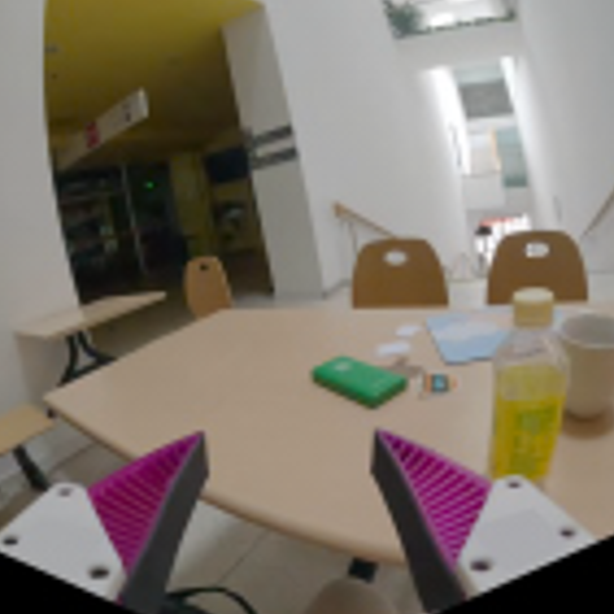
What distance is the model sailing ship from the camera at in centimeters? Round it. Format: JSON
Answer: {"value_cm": null}
Between the white bowl-like container and point x=71, y=450, which is nearer the lens? Format: JSON
Answer: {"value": "white bowl-like container"}
What's the z-distance of the yellow bottle from the camera in centimeters? Round it. Format: JSON
Answer: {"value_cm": 22}
